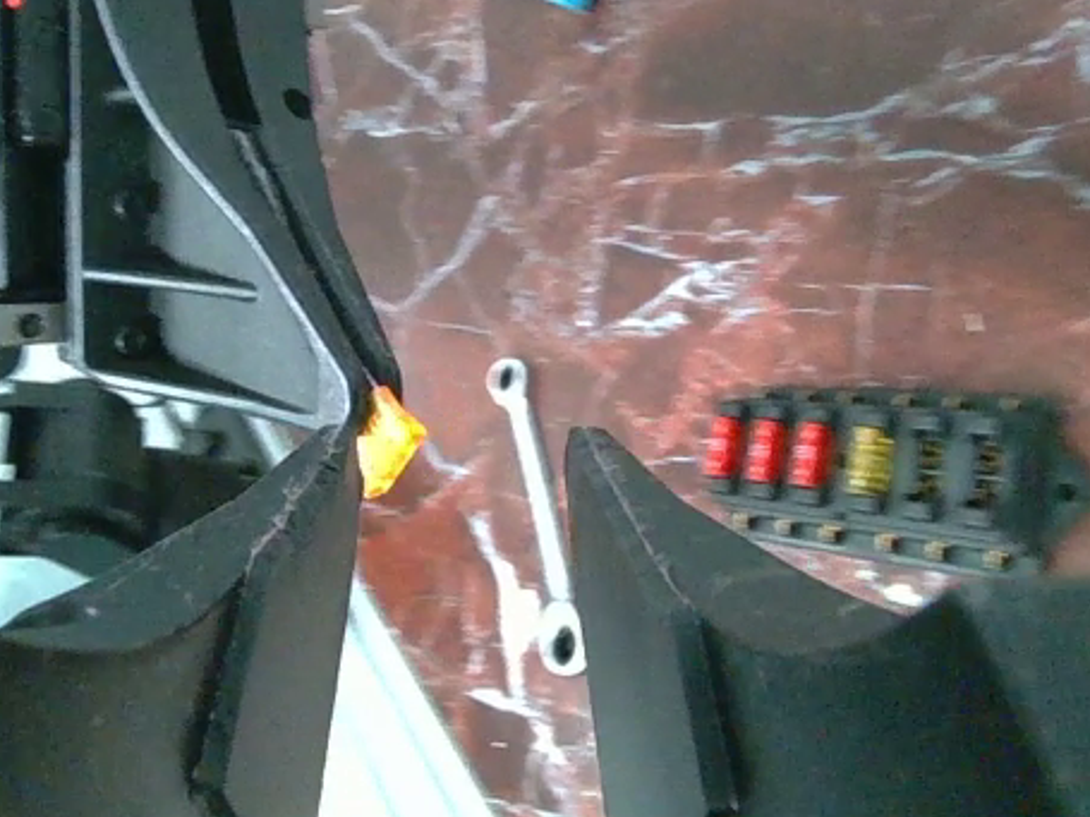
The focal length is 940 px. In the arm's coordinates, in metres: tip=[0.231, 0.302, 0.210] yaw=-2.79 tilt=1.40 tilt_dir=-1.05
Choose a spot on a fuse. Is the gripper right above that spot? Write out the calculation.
Fuse: at (722, 446)
Where the gripper would land: (911, 603)
Error right in the picture: about -0.037 m
Error up in the picture: about 0.049 m
Picture right, in the arm's axes = (cos(yaw), sin(yaw)) = (cos(-2.79), sin(-2.79)) = (-0.939, -0.344)
Picture up, in the arm's axes = (-sin(yaw), cos(yaw)) = (0.344, -0.939)
Move = error right * picture right + error up * picture up = -0.037 * (-0.939, -0.344) + 0.049 * (0.344, -0.939) = (0.052, -0.033) m
Target = tip + move = (0.231, 0.302) + (0.052, -0.033) = (0.283, 0.269) m
Length of the move = sqrt(0.052^2 + (-0.033)^2) = 0.062 m
Lined up (within 0.02 m)? 0.062 >= 0.02, so no
